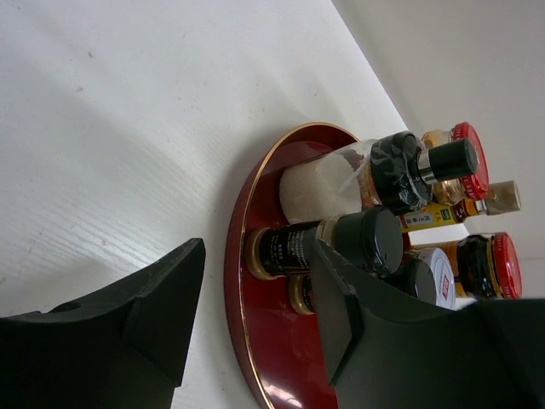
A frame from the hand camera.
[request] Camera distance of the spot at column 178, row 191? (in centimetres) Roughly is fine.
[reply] approximately 22cm
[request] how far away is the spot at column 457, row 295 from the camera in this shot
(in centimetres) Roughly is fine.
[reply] approximately 32cm
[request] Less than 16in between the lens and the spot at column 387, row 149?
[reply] yes
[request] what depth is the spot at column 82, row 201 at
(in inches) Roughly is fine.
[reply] approximately 7in
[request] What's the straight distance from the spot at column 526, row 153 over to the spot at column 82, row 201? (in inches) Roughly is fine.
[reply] approximately 27in
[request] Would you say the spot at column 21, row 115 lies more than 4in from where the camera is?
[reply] yes
